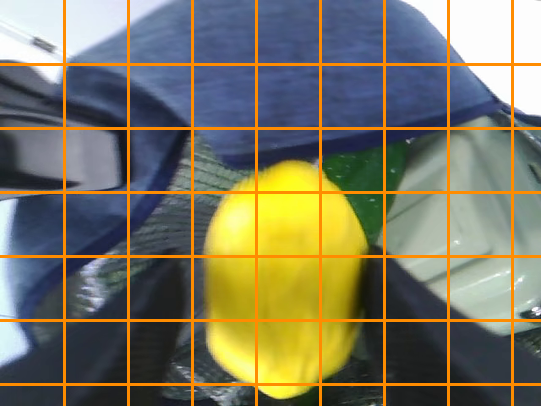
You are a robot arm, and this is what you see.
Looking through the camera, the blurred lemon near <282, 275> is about 10 centimetres away.
